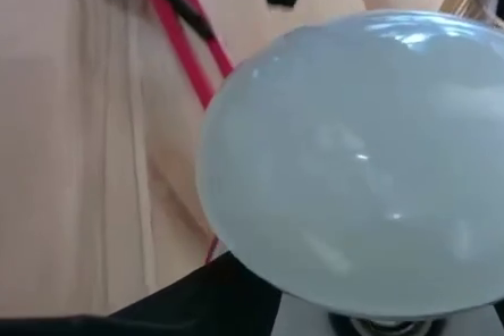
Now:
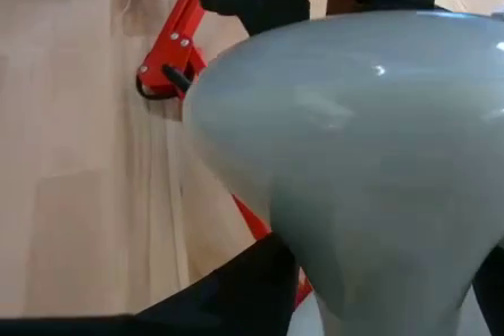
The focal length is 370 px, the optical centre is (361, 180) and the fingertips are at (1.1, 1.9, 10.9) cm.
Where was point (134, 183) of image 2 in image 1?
[90, 75]
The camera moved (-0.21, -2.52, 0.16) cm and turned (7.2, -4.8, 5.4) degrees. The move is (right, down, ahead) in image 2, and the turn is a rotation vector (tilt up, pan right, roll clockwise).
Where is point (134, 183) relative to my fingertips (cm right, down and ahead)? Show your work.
In image 1: (90, 75)
Lens distortion: small
With the camera's turn undone = (90, 75) rotated by (-7.2, 4.8, -5.4) degrees = (134, 150)
Disparity in y = 150 - 183 = -33 px
Pixels from centre = 150 - 180 = -30 px
Depth = (focal length * move down - pixels from centre * move ahead) / disparity = (370 * (-2.52) - (-30) * 0.16) / (-33) = (-932.4 - (-4.8)) / (-33) = -927.6 / (-33) = 28.1 cm
Right of the camera: about -17.4 cm
Down from the camera: about 0.2 cm
From the fingertips = (right, down, depth) - fingertips = (-17.4, 0.2, 28.1) - (1.1, 1.9, 10.9) = (-18.5, -1.7, 17.2) cm
Between the fingers? no
